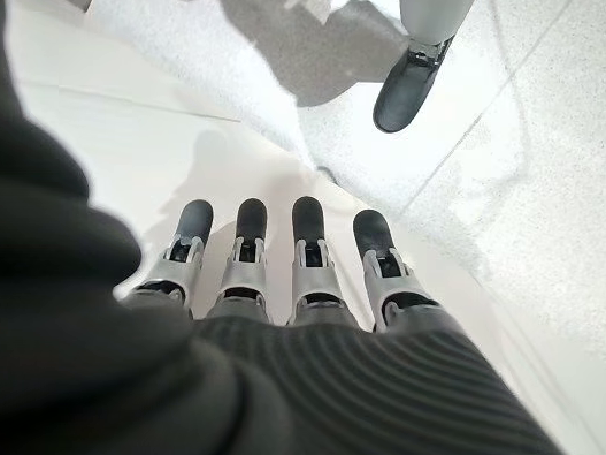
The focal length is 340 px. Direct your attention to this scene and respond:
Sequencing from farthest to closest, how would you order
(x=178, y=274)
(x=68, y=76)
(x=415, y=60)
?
1. (x=415, y=60)
2. (x=68, y=76)
3. (x=178, y=274)

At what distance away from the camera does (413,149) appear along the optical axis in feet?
1.864

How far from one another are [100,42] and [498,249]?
25.23 inches

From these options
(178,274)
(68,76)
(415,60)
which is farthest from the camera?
(415,60)

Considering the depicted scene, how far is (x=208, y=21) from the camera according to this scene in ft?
1.823

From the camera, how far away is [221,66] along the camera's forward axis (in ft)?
1.867

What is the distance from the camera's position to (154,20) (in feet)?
1.851

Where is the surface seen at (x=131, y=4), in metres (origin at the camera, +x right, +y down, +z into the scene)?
(-0.299, -0.393, 0.561)

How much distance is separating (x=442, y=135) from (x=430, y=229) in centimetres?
14.7

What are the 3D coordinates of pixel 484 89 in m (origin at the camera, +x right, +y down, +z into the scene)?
(0.259, -0.200, 0.540)

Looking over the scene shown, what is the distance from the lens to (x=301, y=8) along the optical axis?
1.763 feet

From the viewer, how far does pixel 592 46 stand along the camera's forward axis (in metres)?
0.512

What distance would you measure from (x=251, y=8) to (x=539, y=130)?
1.536 feet

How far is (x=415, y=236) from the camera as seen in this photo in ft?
1.944

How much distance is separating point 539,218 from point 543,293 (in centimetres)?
11.7

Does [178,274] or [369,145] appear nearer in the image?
[178,274]

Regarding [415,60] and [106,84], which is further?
[415,60]

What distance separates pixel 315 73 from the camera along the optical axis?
0.556 meters

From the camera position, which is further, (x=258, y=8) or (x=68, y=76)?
(x=258, y=8)

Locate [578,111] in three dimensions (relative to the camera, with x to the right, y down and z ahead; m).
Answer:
(0.378, -0.161, 0.533)

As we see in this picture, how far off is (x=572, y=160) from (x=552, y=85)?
0.109 metres

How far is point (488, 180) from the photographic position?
567 millimetres

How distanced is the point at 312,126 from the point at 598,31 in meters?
0.394
